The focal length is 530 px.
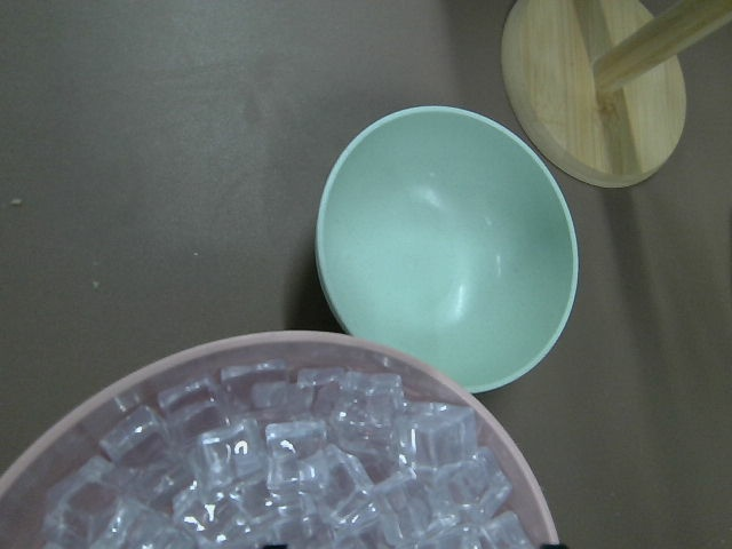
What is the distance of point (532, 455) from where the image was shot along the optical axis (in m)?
0.307

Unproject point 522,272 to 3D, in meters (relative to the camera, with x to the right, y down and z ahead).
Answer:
(0.083, 0.000, 0.285)

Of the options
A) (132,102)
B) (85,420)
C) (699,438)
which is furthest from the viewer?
(699,438)

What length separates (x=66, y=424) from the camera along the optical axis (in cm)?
14.5

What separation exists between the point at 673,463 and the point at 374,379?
9.94 inches

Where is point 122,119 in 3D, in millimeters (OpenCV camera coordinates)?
(-120, -75, 259)

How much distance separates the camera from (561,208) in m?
0.270

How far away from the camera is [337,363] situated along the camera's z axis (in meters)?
0.196

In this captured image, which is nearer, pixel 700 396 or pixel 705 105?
pixel 700 396

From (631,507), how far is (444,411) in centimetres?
20.6

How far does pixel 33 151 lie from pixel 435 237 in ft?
0.669

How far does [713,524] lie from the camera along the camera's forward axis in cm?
34.3

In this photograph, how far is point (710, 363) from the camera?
1.195 feet

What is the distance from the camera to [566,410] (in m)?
0.319

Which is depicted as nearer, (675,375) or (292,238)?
(292,238)

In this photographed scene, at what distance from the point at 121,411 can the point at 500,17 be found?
0.324m

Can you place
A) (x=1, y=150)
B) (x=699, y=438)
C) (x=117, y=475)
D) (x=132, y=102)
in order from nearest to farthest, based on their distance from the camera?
1. (x=117, y=475)
2. (x=1, y=150)
3. (x=132, y=102)
4. (x=699, y=438)

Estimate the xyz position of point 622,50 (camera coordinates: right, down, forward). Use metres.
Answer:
(0.162, -0.141, 0.334)

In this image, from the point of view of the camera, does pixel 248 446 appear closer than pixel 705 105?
Yes

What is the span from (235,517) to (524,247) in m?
0.192

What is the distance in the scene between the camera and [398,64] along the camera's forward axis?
0.317 metres

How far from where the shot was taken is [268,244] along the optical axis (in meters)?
0.274

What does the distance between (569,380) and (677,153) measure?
0.193 meters
